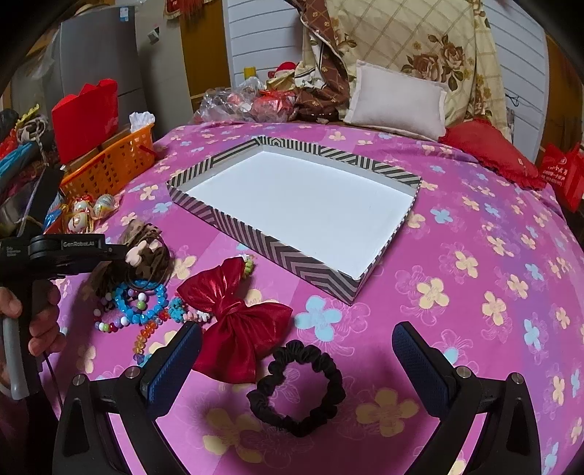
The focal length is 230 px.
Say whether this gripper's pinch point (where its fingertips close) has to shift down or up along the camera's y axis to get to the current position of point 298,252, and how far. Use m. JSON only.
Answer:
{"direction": "up", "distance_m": 0.043}

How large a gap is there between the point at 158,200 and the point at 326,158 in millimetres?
311

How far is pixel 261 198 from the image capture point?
310mm

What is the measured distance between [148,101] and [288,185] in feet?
5.776

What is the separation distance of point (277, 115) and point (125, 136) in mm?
511

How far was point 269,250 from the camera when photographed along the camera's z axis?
8.44 inches

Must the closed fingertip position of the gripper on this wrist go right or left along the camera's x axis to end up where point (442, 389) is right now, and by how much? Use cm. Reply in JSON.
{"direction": "right", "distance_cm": 5.1}

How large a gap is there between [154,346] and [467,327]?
0.289 meters

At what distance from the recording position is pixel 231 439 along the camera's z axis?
11.6cm

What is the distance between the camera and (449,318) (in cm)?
16.7

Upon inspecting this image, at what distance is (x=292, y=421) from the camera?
0.119 m

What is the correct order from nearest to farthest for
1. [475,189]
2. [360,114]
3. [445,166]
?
[475,189]
[445,166]
[360,114]

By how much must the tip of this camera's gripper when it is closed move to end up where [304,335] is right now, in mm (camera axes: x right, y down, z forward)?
(8, 24, 42)

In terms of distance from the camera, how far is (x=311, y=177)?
342 millimetres

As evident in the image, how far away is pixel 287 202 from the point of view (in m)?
0.298

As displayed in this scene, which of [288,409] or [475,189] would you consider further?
[475,189]

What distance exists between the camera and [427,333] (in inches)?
6.35

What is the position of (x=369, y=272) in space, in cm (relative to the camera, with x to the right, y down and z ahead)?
(6.7, 1.1, 19.1)

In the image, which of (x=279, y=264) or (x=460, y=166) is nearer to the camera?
(x=279, y=264)

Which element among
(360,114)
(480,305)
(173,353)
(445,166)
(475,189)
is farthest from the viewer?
(360,114)

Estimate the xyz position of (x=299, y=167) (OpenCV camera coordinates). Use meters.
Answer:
(0.009, -0.162, 0.372)

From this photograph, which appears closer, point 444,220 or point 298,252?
point 298,252

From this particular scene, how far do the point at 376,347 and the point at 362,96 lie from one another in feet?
3.071

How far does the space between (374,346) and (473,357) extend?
0.098 metres

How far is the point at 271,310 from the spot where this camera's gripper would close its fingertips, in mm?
36

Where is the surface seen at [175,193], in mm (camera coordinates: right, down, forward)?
(-180, -100, 297)

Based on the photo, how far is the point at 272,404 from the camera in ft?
0.443
